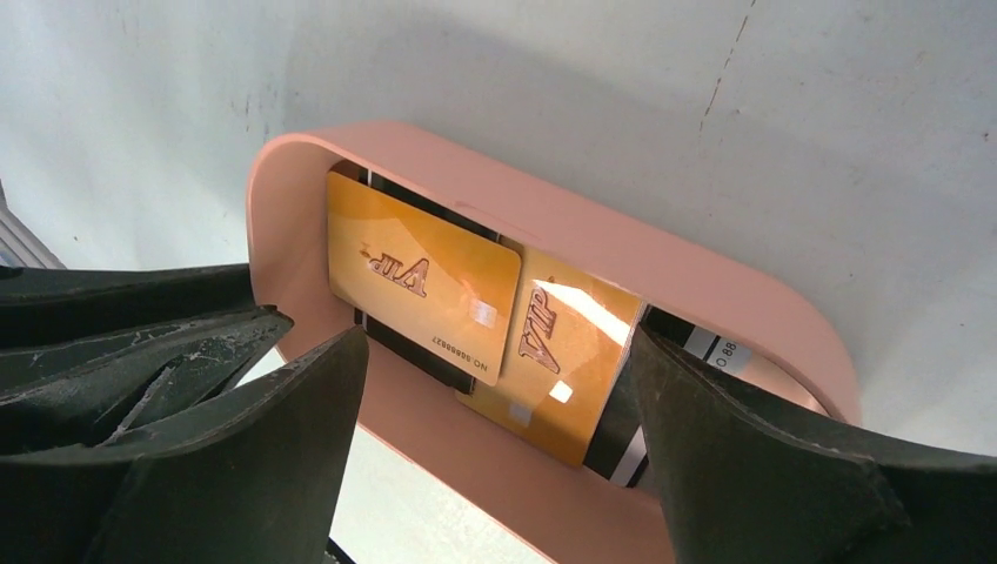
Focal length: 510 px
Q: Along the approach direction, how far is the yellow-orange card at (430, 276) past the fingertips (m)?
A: about 0.030 m
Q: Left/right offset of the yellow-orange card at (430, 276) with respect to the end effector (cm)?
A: left by 2.3 cm
